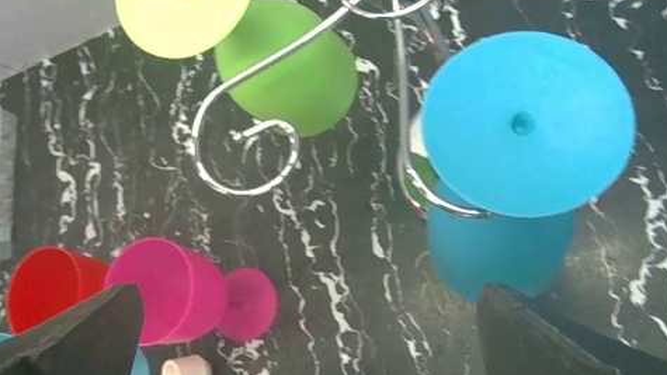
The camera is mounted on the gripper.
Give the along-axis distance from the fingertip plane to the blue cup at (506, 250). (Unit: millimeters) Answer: Along the gripper's pointing direction, the blue cup at (506, 250) lies ahead of the fingertips by 92 millimeters.
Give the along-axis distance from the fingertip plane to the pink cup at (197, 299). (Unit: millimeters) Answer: Along the gripper's pointing direction, the pink cup at (197, 299) lies ahead of the fingertips by 172 millimeters.
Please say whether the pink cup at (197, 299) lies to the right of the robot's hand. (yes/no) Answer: no
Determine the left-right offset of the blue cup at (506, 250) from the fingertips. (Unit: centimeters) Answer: Relative to the jaws, the side-to-side position of the blue cup at (506, 250) is 9.4 centimeters to the right.
